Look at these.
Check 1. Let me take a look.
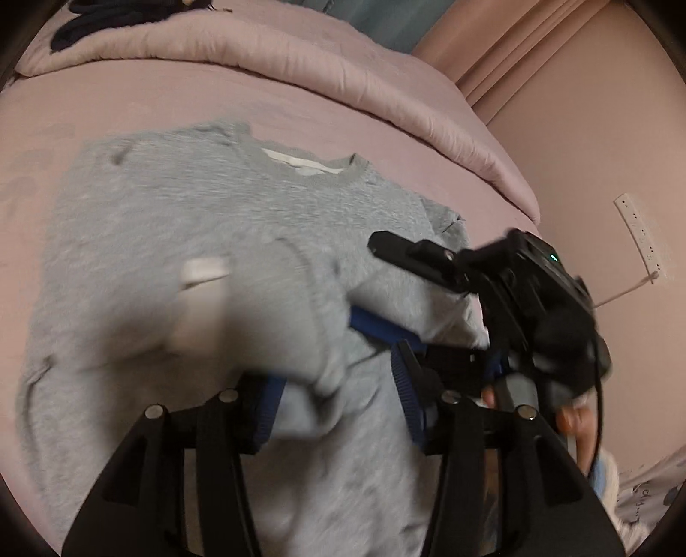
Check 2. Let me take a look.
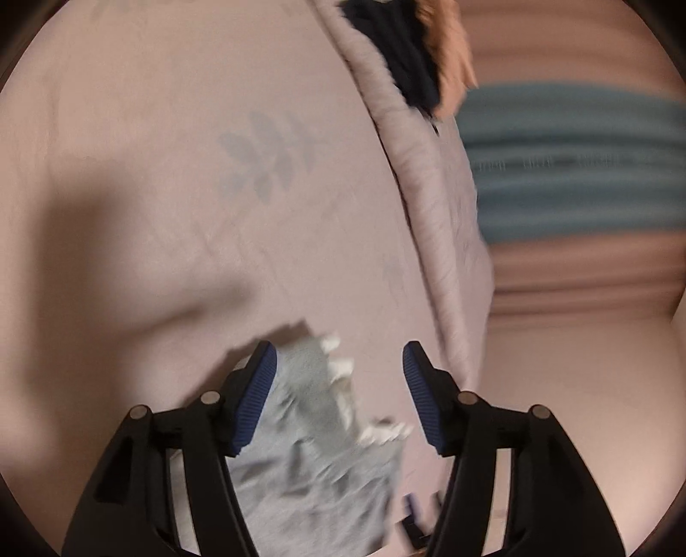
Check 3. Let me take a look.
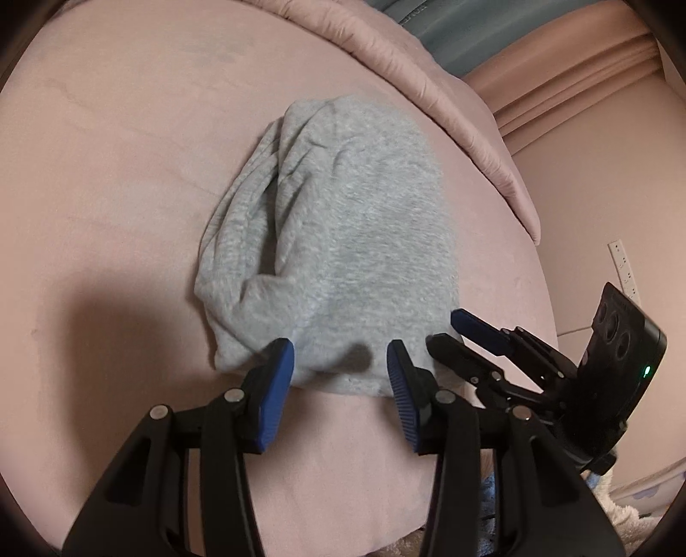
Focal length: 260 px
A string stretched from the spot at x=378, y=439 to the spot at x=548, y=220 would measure 167.4 centimeters.
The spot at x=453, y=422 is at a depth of 6.6 centimeters.
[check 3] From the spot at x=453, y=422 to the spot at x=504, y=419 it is 2.2 centimeters.
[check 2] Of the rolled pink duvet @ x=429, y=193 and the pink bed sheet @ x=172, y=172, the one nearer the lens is the pink bed sheet.
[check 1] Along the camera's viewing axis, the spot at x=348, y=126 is 34.2 centimeters out.
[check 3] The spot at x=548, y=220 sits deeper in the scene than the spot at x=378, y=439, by 101.5 centimeters.
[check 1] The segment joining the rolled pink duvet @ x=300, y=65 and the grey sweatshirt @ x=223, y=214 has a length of 31.0 centimeters.
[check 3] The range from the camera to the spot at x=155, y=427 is 5.8 centimeters.
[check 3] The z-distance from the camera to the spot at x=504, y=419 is 6.7 centimeters.
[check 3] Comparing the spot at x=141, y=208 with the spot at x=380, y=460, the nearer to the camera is the spot at x=141, y=208.
